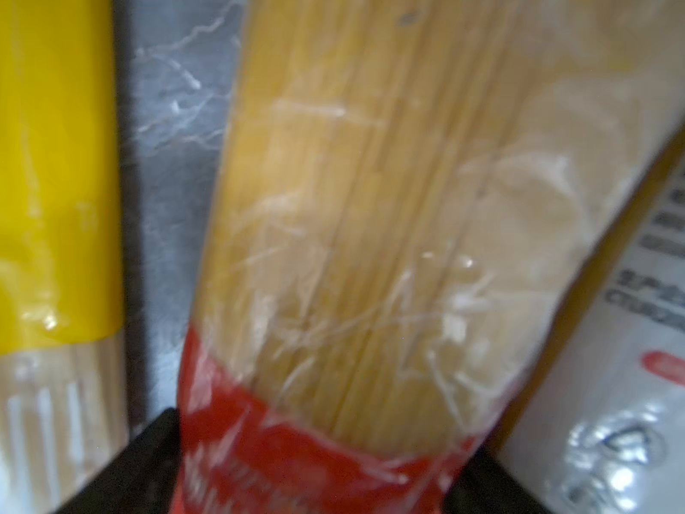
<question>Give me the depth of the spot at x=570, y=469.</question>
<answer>7.7 centimeters</answer>
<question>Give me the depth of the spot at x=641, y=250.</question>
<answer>7.1 centimeters</answer>
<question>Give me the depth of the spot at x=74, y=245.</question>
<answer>6.1 centimeters</answer>
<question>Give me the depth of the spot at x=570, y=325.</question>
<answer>7.5 centimeters</answer>
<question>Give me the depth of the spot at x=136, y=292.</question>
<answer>8.0 centimeters</answer>
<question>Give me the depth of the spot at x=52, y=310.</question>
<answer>6.0 centimeters</answer>
